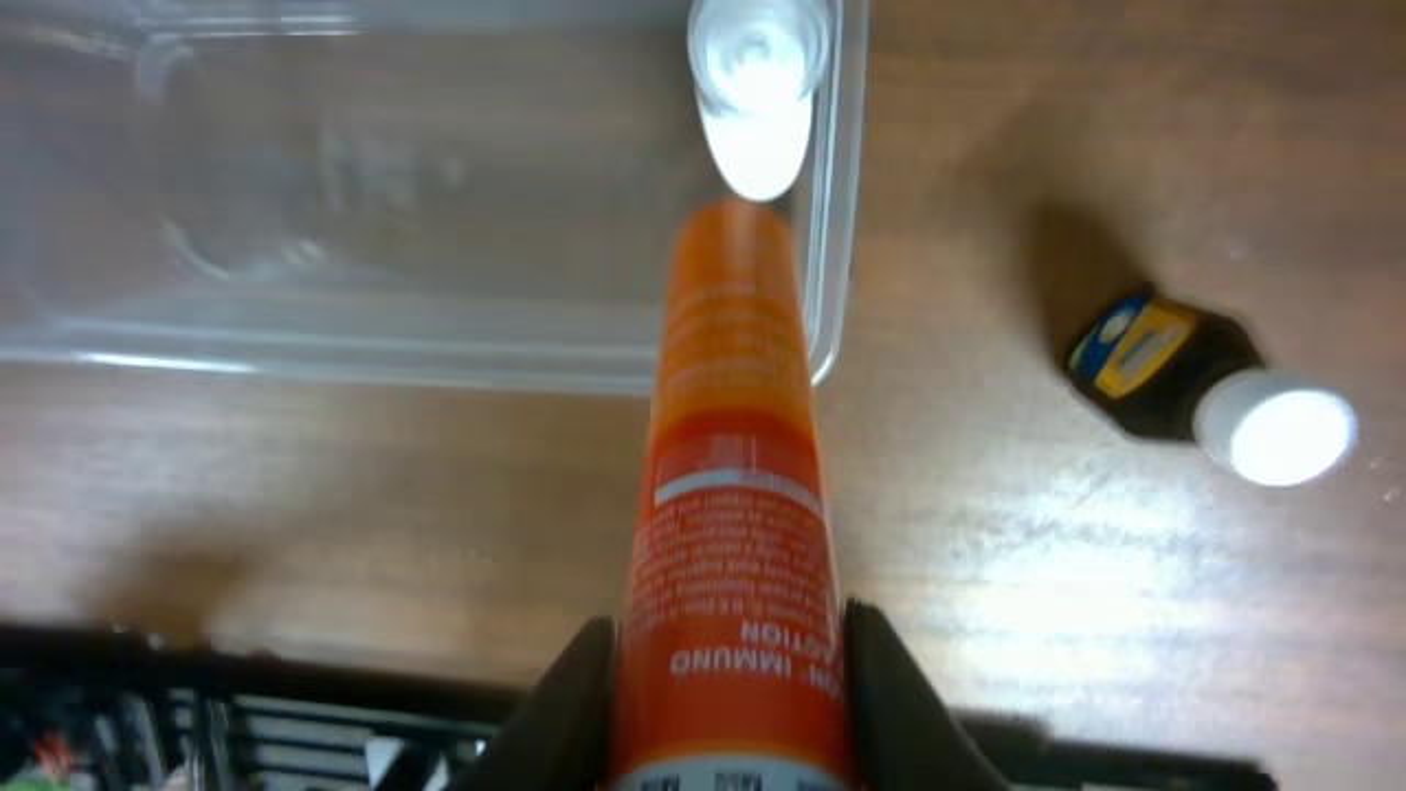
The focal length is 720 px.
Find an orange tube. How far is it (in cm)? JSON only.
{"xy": [730, 695], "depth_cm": 7.5}
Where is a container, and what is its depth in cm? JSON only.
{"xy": [363, 190], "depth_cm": 31.6}
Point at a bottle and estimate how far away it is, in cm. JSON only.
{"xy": [1169, 370], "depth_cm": 23.7}
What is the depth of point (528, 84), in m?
0.30
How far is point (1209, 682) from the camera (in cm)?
34.8
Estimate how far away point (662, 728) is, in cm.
7.4
